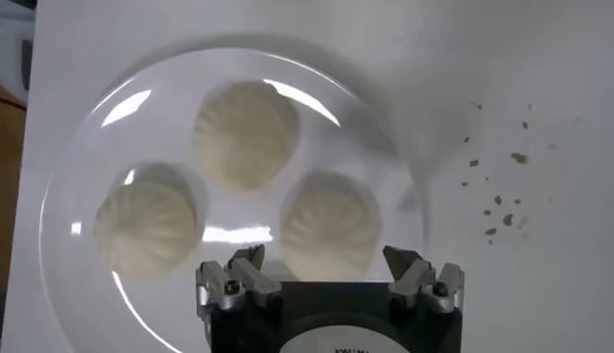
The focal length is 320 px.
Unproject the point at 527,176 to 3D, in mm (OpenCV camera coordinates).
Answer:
(197, -1, 283)

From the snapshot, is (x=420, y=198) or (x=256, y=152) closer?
(x=256, y=152)

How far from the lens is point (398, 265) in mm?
201

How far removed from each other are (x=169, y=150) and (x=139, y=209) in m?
0.060

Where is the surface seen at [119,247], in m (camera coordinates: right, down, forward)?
(-0.143, 0.052, 0.233)

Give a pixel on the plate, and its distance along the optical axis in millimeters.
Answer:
(91, 154), 259 millimeters

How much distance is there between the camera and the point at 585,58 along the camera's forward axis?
280 mm

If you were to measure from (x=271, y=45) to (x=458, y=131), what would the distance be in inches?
7.24

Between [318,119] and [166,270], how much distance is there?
0.174m

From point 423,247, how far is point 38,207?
34.7 cm

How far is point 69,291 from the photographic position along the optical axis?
262 millimetres

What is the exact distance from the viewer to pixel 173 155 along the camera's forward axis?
275 mm

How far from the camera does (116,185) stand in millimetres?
271

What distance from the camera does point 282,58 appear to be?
0.250m

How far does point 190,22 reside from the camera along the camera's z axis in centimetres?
27.8

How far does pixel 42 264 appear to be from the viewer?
256 mm

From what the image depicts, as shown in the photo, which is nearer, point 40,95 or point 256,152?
point 256,152
